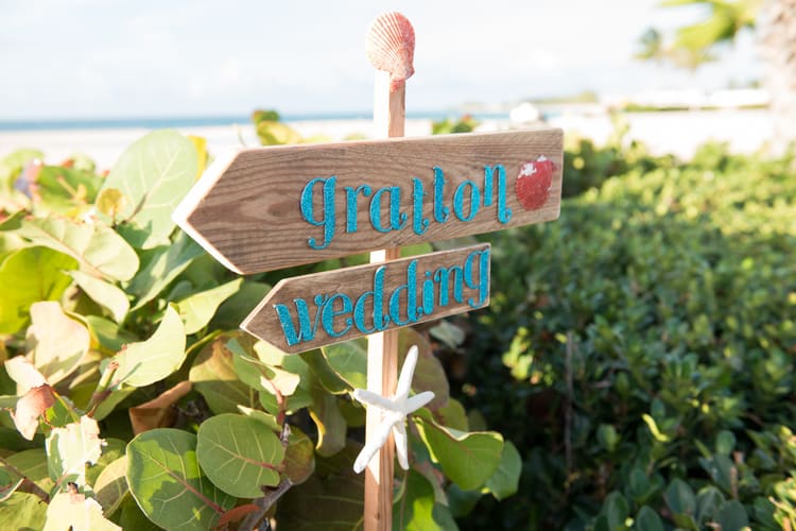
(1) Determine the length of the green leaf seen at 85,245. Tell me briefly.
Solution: around 15.6 cm
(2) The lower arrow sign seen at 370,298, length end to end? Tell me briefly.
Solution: 29.6 cm.
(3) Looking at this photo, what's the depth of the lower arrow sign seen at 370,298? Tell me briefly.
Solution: 119.9 cm from the camera.
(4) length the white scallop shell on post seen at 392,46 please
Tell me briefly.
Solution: Maybe 8.4 cm.
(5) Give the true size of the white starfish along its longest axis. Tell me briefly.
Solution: Roughly 16.5 cm at its longest.
